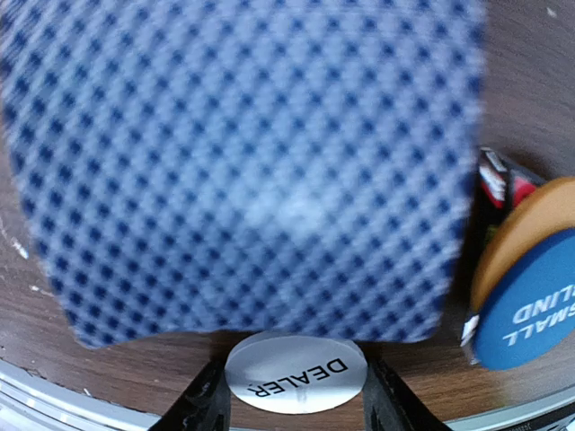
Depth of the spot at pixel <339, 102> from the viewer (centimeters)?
3.3 centimeters.
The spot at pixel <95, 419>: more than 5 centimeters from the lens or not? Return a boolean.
True
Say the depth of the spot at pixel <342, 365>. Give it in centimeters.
8.4 centimeters.
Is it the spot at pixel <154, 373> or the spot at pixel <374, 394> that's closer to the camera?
The spot at pixel <374, 394>.
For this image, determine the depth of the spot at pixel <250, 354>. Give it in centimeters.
8.2 centimeters.
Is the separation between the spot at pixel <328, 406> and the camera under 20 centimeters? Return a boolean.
True
